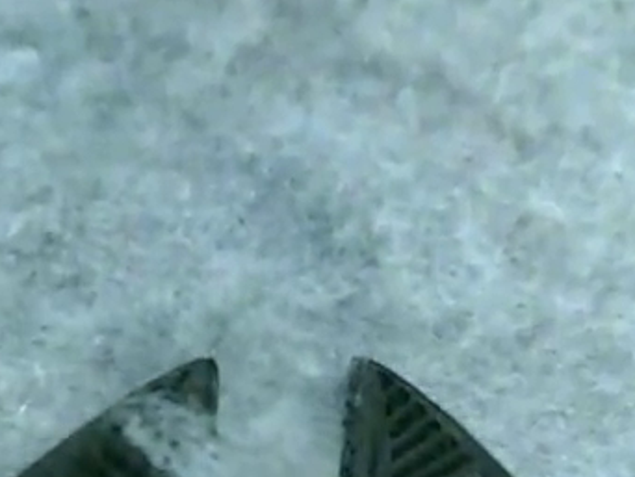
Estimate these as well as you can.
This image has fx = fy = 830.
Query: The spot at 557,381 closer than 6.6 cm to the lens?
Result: No
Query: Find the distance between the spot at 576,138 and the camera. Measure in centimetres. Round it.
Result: The camera is 11 cm from the spot at 576,138.
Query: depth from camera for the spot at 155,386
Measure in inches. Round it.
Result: I'd say 4 in.
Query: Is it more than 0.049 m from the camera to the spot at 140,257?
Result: Yes
